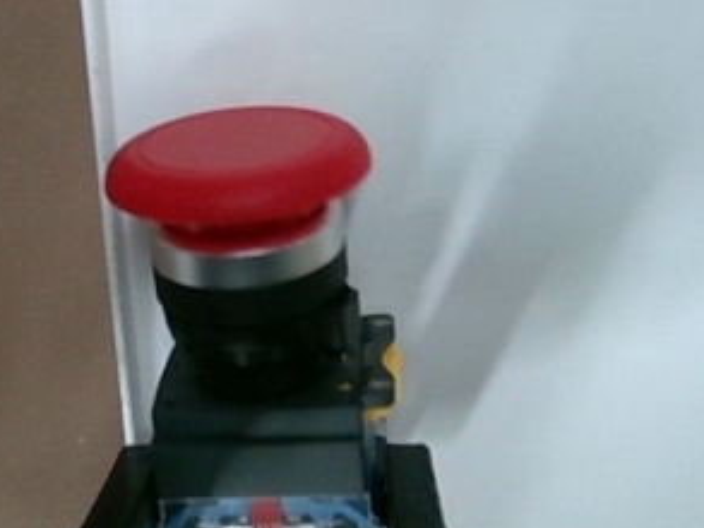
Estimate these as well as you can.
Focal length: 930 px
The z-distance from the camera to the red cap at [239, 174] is 13.9 centimeters.
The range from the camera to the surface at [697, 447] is 26.0 centimeters.
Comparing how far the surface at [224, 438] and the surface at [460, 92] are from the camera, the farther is the surface at [460, 92].
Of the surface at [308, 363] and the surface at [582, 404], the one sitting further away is the surface at [582, 404].
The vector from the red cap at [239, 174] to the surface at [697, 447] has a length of 17.6 centimeters.
